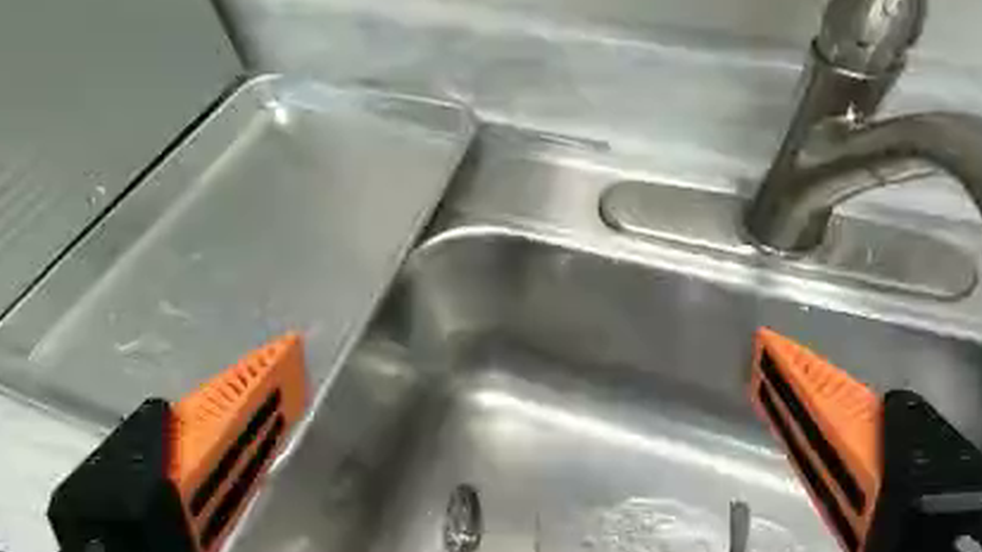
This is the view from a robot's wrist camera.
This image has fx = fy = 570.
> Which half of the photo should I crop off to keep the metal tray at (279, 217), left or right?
Right.
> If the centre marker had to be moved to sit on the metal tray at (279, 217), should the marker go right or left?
Left.
